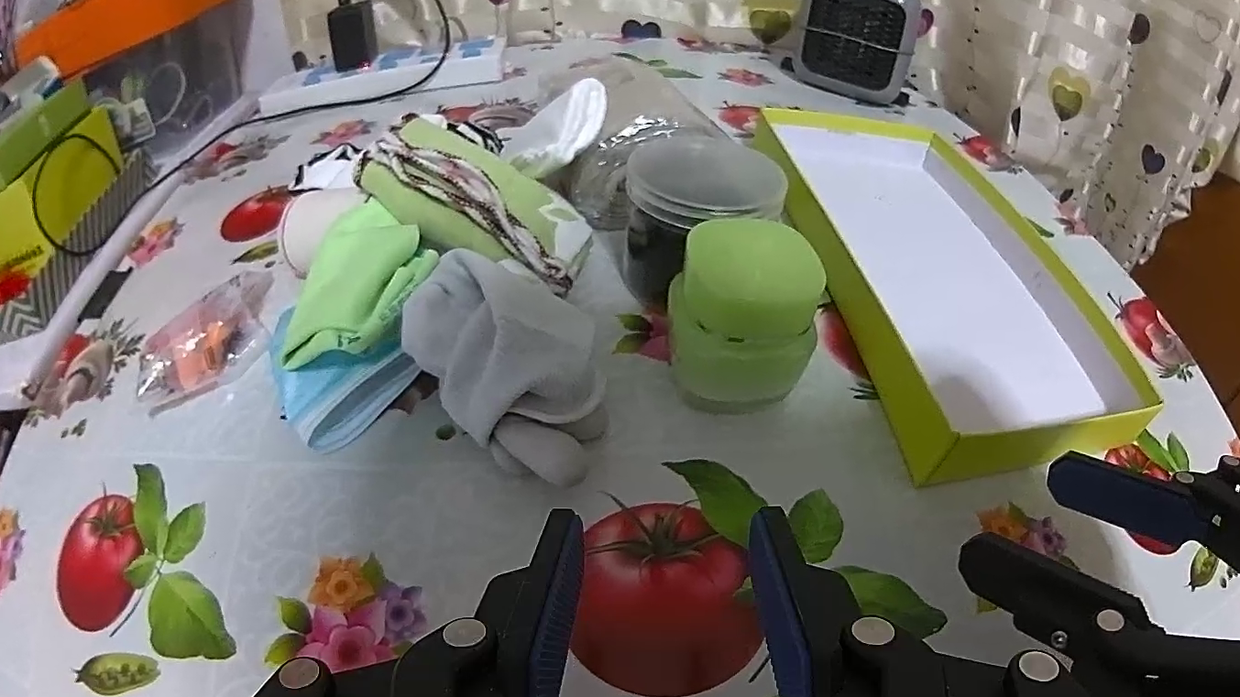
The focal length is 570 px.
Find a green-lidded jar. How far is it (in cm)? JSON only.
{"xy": [747, 291], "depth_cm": 17.9}
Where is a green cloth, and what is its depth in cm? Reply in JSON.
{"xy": [370, 262], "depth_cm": 19.0}
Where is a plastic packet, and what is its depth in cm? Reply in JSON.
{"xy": [213, 341], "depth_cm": 20.3}
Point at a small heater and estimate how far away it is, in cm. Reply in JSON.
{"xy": [854, 27], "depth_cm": 44.9}
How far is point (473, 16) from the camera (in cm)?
51.7
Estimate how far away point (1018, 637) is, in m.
0.160
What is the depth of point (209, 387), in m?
0.204
